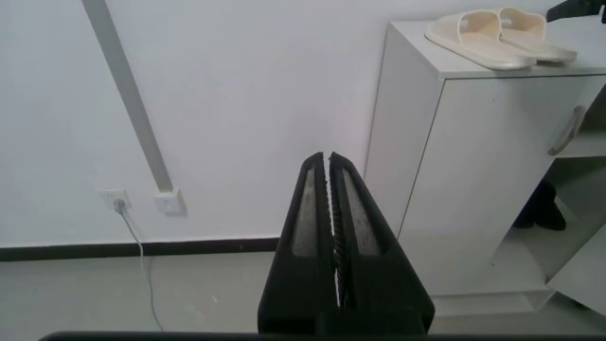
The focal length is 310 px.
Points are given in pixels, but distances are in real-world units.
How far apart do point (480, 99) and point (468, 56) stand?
0.187ft

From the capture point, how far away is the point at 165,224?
81.5cm

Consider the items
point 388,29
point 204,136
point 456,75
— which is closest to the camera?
point 456,75

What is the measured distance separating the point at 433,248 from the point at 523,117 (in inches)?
11.36

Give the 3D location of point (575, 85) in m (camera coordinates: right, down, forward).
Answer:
(0.351, -0.109, 0.385)

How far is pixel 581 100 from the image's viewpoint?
15.75 inches

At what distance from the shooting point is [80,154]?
0.67 m

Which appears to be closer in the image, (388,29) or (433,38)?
(433,38)

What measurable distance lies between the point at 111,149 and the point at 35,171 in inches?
7.57

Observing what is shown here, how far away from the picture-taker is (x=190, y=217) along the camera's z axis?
803 mm

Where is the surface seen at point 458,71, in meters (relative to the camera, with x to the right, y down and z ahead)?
(0.187, -0.118, 0.358)

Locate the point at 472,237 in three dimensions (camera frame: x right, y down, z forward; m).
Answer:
(0.328, 0.122, 0.575)

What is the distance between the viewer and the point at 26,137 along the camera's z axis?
63.8cm

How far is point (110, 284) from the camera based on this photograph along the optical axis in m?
0.82

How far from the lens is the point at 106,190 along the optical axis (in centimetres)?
73.1

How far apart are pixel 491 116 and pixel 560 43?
0.20m

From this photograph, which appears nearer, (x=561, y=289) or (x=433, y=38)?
(x=433, y=38)

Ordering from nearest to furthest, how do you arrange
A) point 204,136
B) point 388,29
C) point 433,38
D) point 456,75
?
point 456,75, point 433,38, point 388,29, point 204,136

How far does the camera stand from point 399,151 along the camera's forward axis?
51.8 cm

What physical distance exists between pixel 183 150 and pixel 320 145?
30.1cm

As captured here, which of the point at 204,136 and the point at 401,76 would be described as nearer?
the point at 401,76

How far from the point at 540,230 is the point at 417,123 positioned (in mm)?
536

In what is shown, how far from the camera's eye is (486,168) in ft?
1.51
